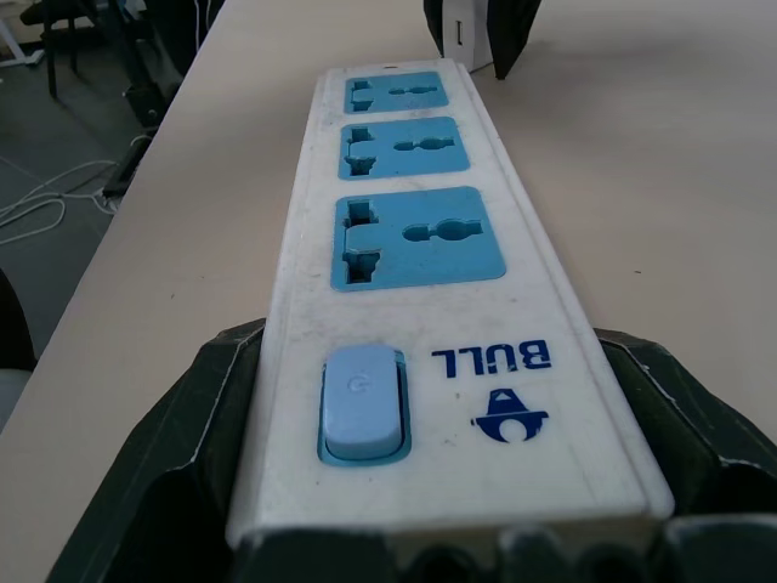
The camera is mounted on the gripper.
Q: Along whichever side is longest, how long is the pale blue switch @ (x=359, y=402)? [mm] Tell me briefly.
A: About 16 mm.
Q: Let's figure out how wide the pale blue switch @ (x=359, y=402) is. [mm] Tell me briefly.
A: About 10 mm, judging by the image.
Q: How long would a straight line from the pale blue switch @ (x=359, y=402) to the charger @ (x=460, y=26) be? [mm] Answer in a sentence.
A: The distance is about 214 mm.
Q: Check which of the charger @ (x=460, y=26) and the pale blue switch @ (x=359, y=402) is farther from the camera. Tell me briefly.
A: Farther: the charger
